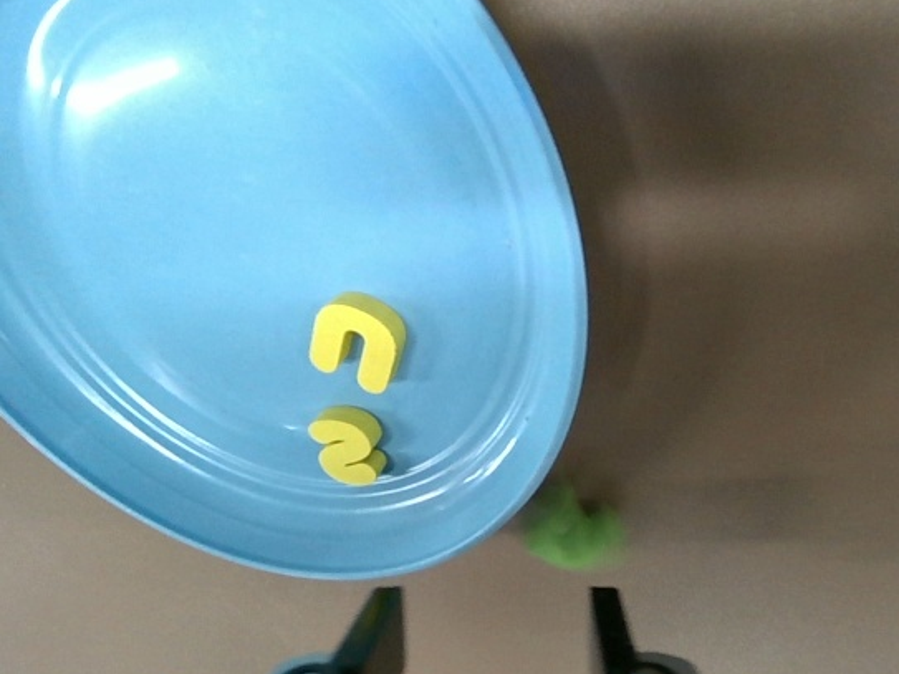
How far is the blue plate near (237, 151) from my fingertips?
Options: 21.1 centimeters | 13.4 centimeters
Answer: 13.4 centimeters
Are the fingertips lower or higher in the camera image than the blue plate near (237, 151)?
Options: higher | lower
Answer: lower
